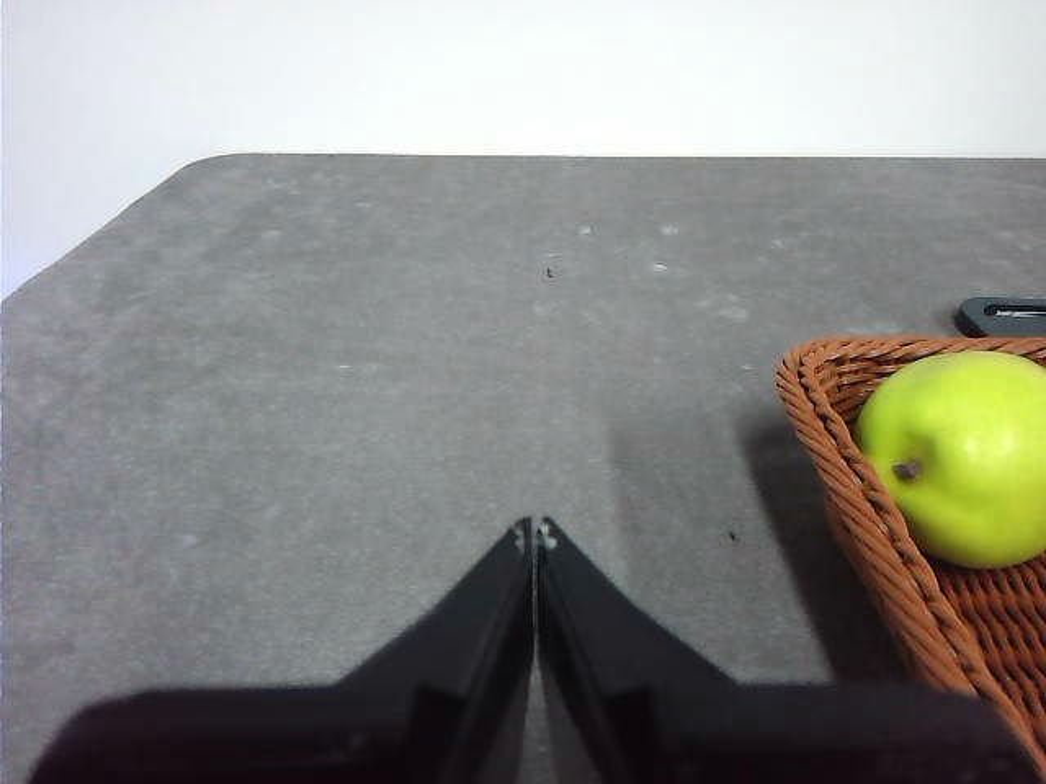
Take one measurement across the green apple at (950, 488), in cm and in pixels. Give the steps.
Actual size ~ 6.9 cm
Endpoints: (950, 355), (950, 561)
Size in the image = 561 - 355 = 206 px
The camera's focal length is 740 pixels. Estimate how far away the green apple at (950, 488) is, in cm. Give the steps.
Distance = focal length * actual size / size in the image = 740 * 6.9 / 206 = 24.8 cm
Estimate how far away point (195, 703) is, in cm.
5.6
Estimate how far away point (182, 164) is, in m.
0.716
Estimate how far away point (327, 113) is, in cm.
69.9
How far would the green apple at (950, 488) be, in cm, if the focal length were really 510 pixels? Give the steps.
Distance = focal length * actual size / size in the image = 510 * 6.9 / 206 = 17.1 cm
